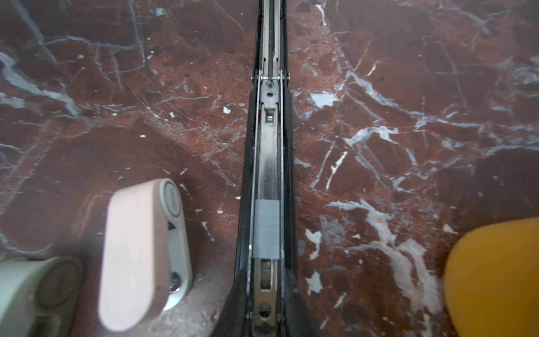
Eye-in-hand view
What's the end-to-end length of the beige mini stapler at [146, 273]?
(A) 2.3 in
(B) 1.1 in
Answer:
A
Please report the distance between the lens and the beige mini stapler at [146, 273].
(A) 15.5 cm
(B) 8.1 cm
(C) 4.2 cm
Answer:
B
